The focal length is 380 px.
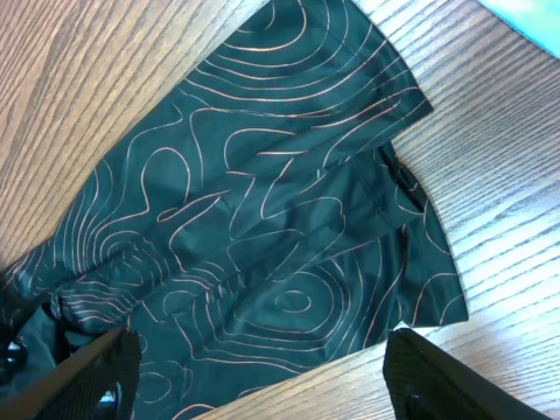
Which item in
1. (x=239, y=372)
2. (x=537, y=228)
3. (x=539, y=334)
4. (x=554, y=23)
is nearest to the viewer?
(x=554, y=23)

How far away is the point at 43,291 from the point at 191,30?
1.021 feet

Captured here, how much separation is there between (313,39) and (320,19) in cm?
1.1

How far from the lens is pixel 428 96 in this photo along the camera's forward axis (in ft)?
0.743

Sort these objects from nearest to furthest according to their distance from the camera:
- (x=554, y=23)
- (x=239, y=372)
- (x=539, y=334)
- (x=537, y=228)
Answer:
(x=554, y=23) → (x=537, y=228) → (x=539, y=334) → (x=239, y=372)

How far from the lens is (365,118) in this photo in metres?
0.227

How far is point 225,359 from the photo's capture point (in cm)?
35.5

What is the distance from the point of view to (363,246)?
25.8 cm

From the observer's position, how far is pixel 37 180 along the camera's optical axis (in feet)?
1.119

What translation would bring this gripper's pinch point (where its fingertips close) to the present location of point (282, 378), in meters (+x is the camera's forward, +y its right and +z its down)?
(0.246, 0.007, 0.117)

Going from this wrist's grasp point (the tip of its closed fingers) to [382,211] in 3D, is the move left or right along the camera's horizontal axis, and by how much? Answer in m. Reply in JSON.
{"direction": "right", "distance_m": 0.067}

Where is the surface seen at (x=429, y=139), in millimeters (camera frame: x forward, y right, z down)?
(236, 91, -43)

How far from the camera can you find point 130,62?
27.1cm

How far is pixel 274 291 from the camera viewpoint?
0.307 m

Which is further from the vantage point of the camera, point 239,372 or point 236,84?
point 239,372

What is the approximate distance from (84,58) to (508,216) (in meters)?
0.317

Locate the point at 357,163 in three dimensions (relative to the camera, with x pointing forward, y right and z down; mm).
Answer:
(237, 48, -29)

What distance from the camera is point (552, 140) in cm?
21.8

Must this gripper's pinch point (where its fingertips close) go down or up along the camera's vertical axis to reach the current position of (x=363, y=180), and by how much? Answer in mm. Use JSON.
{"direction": "up", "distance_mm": 53}

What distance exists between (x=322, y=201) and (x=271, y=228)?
0.047m

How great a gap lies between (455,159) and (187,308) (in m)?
0.251

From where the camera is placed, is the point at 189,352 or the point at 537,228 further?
the point at 189,352

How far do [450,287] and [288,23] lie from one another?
0.199 m

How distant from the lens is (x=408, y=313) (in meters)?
0.268

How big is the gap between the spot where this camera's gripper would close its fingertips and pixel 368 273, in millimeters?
185

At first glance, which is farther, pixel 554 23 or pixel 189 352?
pixel 189 352

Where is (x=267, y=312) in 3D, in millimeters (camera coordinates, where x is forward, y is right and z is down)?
(318, -11, 86)
